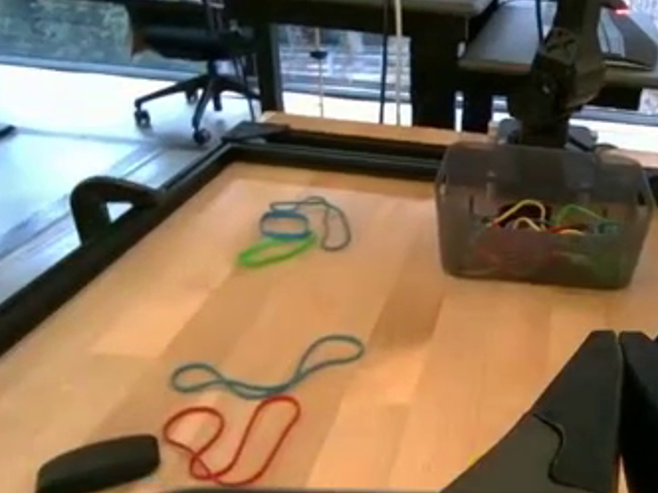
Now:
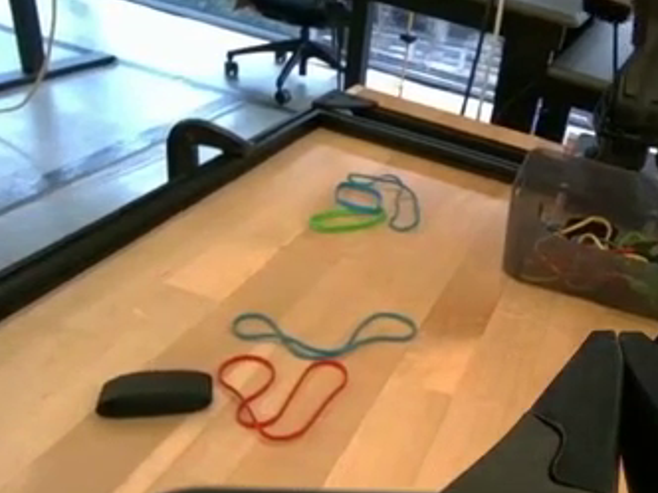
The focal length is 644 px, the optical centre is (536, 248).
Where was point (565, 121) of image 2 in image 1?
[489, 110]
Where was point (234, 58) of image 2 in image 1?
[143, 105]
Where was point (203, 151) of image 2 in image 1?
[113, 208]
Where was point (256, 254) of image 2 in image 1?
[186, 303]
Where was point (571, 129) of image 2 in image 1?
[495, 117]
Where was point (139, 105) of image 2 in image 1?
[50, 172]
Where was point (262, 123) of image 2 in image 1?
[177, 168]
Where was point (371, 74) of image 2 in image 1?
[288, 97]
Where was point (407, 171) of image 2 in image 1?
[331, 189]
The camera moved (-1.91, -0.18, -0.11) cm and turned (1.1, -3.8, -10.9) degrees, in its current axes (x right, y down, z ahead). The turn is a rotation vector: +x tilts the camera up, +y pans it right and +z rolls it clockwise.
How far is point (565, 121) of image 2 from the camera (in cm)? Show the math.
In image 1: (489, 110)
Lens distortion: small
Corrected for the turn = (489, 110) rotated by (-1.1, 3.8, 10.9) degrees = (557, 121)
Disparity in x = 557 - 565 = -8 px, too small to triangulate
Estimated depth ≈ 107.5 cm
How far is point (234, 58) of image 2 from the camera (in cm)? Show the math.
In image 1: (143, 105)
Lens distortion: small
Corrected for the turn = (143, 105) rotated by (-1.1, 3.8, 10.9) degrees = (232, 58)
Disparity in x = 232 - 234 = -2 px, too small to triangulate
Estimated depth ≈ 328.0 cm
